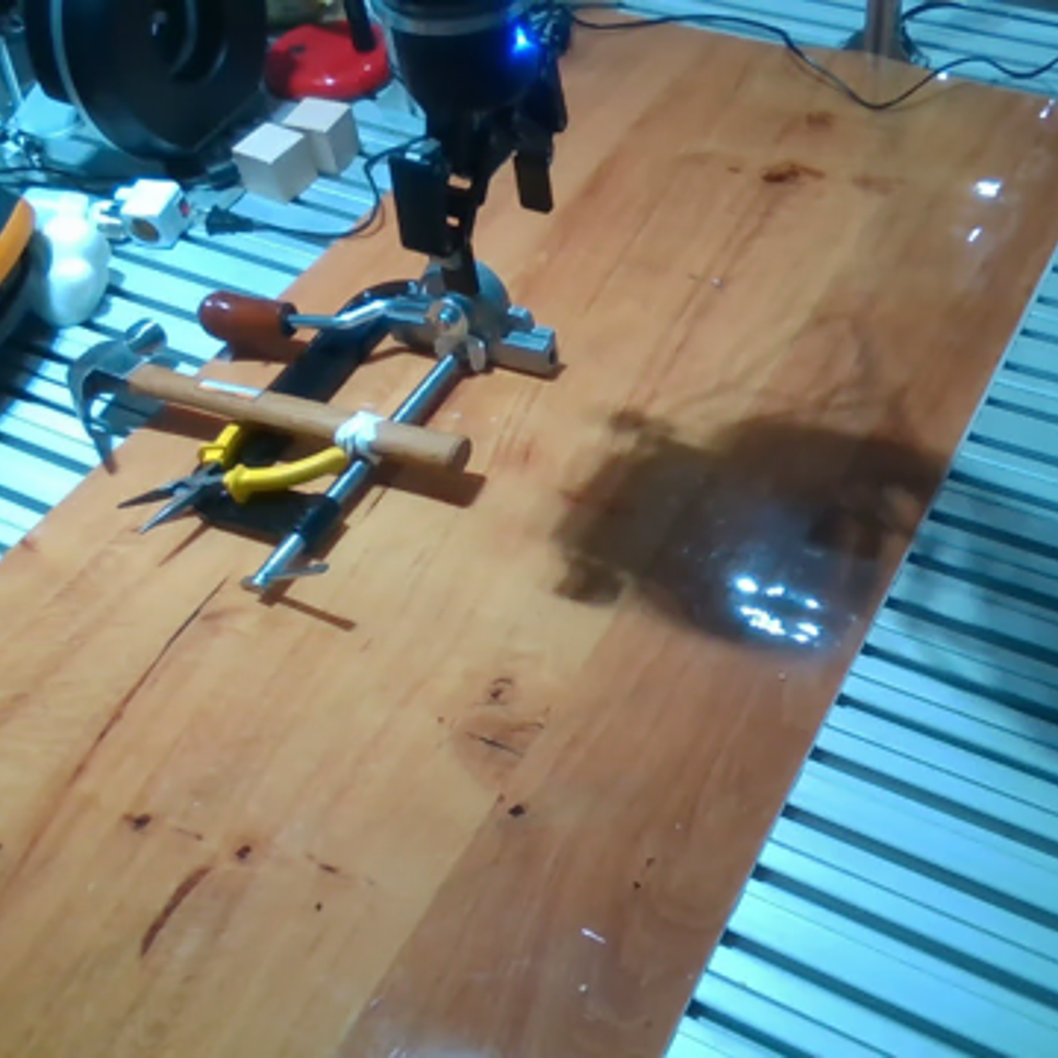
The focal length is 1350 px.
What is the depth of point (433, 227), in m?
0.743
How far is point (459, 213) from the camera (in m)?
0.765
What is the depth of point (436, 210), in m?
0.738
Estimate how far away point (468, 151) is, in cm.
75.1
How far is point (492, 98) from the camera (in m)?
0.723
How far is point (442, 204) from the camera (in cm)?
74.1
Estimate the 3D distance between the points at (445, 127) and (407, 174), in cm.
3.4
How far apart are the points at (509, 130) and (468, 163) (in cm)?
4.3
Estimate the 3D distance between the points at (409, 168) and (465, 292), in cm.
9.7
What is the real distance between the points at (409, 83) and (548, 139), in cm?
11.4
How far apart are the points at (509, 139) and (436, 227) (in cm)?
8.2
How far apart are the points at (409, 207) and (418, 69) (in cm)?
7.2
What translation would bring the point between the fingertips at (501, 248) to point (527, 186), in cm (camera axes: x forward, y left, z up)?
1.5, -1.5, 4.2
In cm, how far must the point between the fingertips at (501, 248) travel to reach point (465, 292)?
4.9
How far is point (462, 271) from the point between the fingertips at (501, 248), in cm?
5.3
